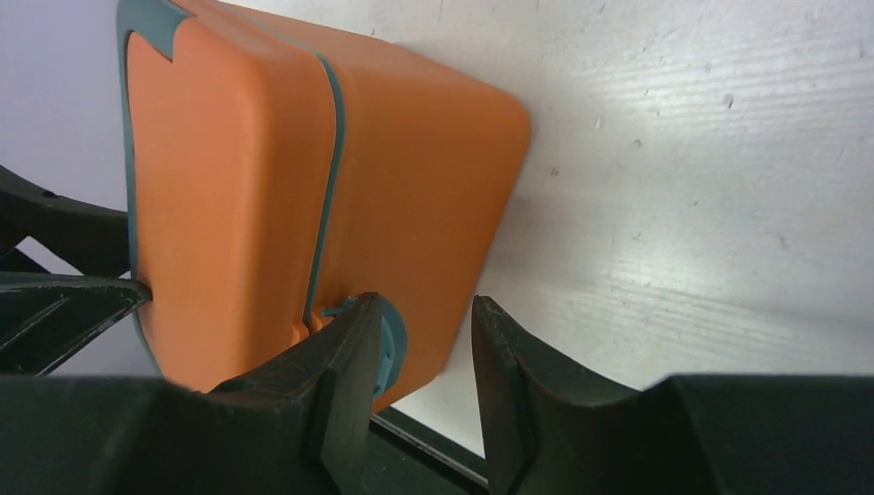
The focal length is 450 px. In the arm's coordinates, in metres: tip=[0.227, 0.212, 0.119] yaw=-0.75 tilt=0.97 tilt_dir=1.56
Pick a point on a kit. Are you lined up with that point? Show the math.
Kit: pixel (257, 186)
Where the gripper would land if lowered straight down: (582, 248)
Error right in the picture ≈ -0.037 m
Error up in the picture ≈ 0.038 m
Picture right, in the arm's axes = (cos(yaw), sin(yaw)) = (cos(-0.75), sin(-0.75)) = (0.732, -0.682)
Picture up, in the arm's axes = (-sin(yaw), cos(yaw)) = (0.682, 0.732)
Move = error right × picture right + error up × picture up = -0.037 × (0.732, -0.682) + 0.038 × (0.682, 0.732) = (-0.001, 0.053) m
Goal = tip + move = (0.227, 0.212) + (-0.001, 0.053) = (0.226, 0.265) m
Length of the move = √((-0.001)² + 0.053²) = 0.053 m
Lined up (within 0.02 m)? 0.053 ≥ 0.02, so no
